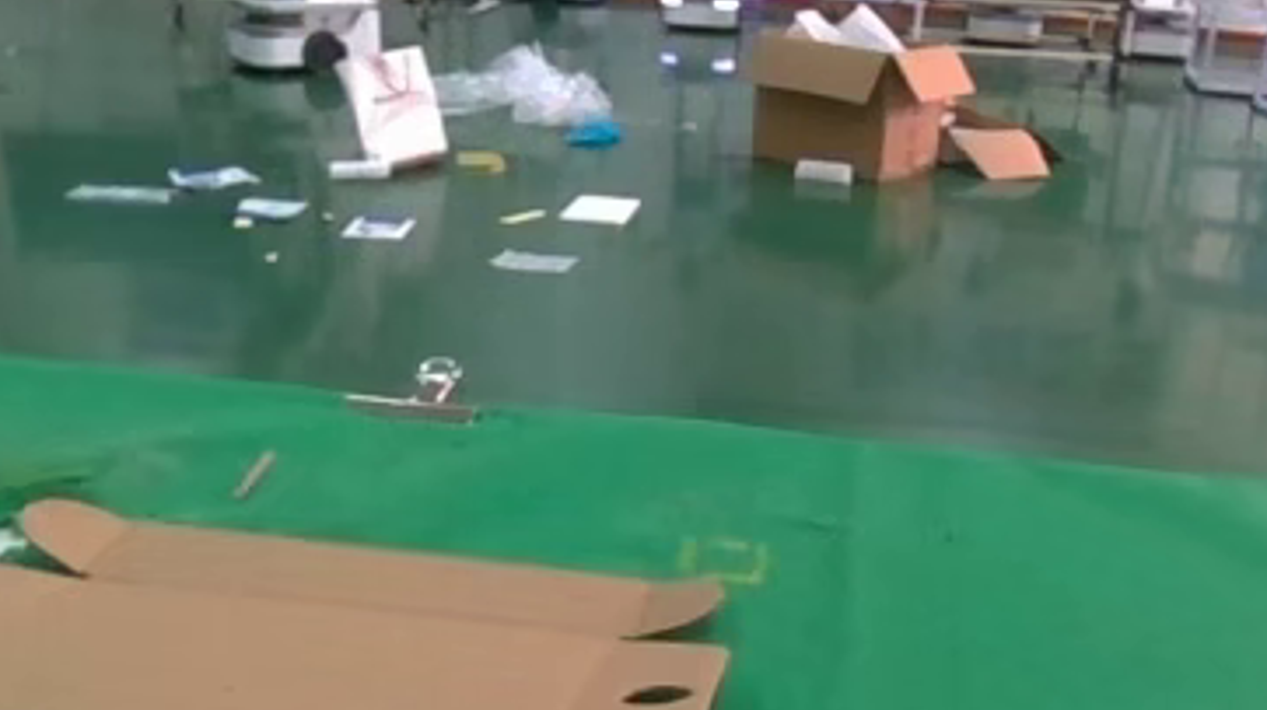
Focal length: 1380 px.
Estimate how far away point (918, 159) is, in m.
4.160
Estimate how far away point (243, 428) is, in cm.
72.1
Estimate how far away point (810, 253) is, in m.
3.502
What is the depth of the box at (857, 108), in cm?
413.3
